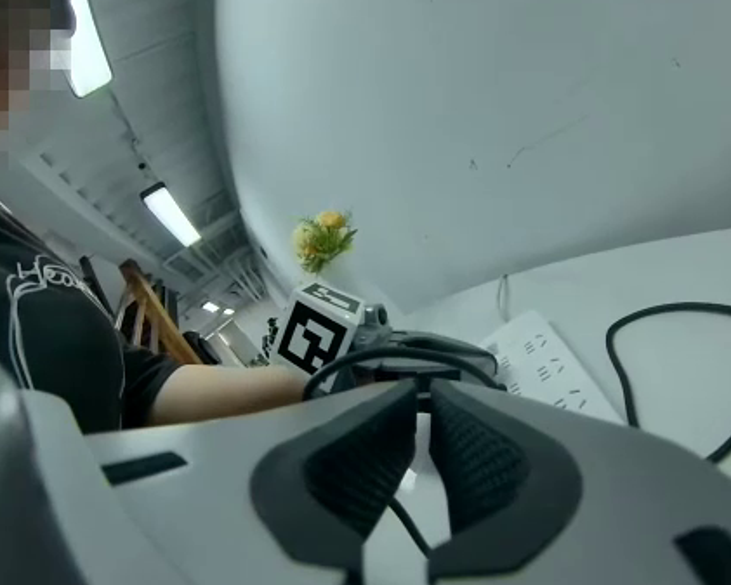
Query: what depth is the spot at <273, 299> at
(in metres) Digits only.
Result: 4.066
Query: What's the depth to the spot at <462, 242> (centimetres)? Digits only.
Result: 53.3
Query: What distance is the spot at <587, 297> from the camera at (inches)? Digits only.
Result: 9.6
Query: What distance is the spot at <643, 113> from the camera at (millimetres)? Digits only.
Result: 149
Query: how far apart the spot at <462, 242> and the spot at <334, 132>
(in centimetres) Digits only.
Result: 45.7
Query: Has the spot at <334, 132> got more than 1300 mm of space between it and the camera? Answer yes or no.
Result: no
